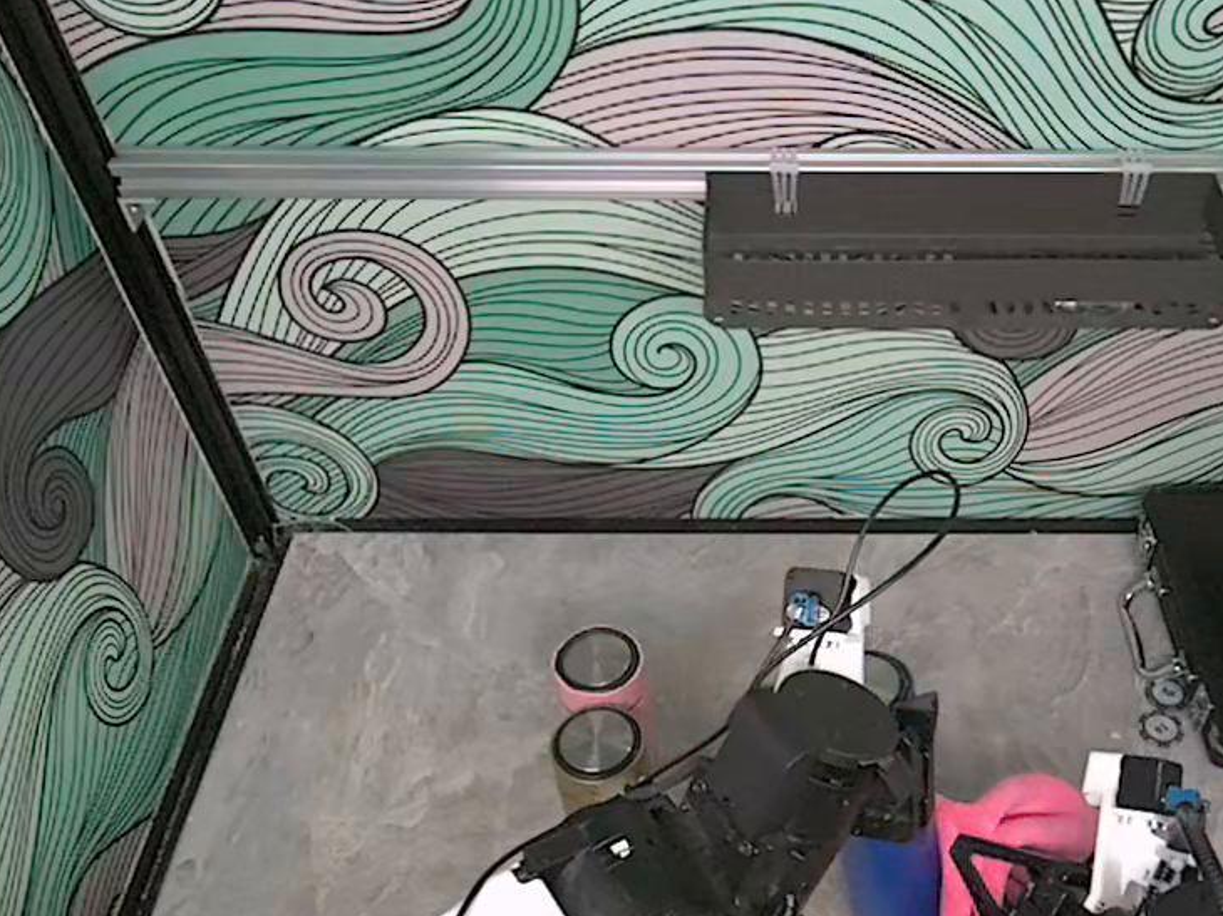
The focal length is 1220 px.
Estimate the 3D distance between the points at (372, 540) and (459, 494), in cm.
10.0
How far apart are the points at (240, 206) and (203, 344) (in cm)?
15.4
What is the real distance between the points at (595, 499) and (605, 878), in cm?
77.9
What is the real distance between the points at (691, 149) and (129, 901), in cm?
77.7
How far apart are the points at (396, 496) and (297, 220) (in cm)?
31.9
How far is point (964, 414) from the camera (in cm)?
119.3
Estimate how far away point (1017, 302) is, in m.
0.929
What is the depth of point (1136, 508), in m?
1.232
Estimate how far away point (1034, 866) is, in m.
0.705
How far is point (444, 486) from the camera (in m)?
1.243
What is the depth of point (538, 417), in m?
1.205
